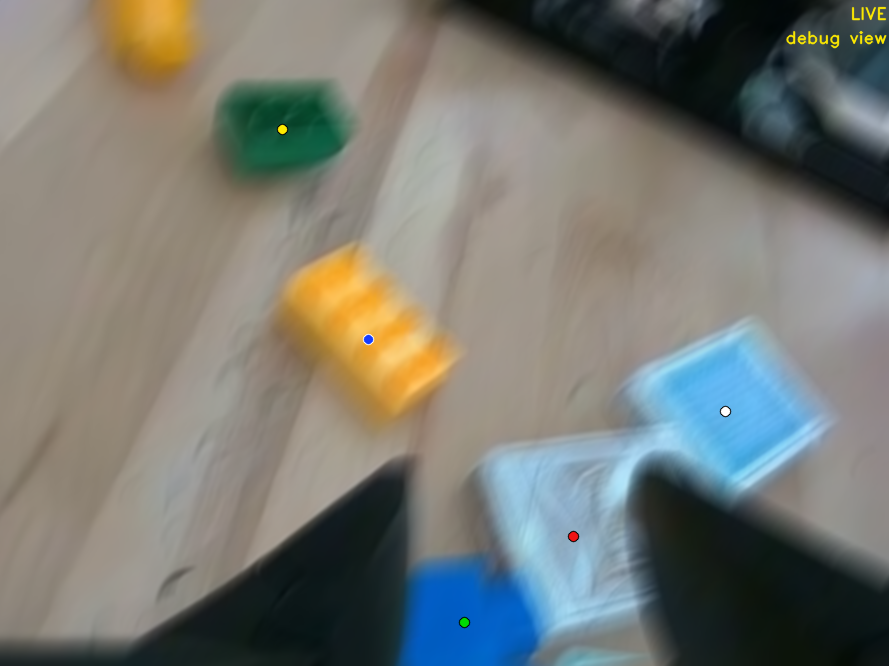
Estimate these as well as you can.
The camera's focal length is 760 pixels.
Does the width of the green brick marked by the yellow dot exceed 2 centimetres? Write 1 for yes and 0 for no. 1
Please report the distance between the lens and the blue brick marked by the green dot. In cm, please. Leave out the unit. 21.9
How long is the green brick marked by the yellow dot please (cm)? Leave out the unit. 5.3
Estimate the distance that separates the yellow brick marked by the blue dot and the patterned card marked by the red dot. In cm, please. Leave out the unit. 10.1
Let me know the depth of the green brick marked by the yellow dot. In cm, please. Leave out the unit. 31.8
